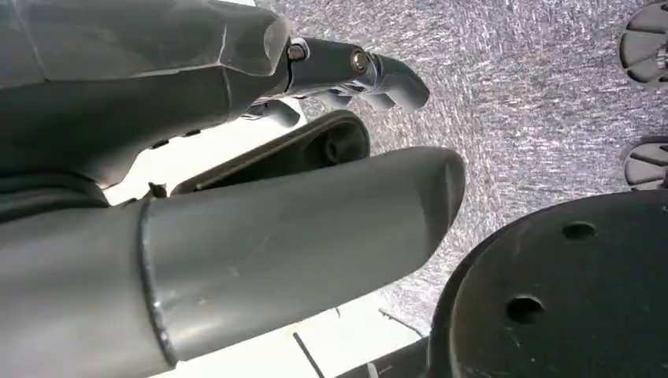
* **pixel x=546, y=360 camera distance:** 2.9 inches
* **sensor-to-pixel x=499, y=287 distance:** 3.8 inches
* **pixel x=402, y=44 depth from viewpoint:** 28.6 inches
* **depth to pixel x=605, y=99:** 21.0 inches
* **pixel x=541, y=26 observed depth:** 21.0 inches
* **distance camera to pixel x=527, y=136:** 26.0 inches
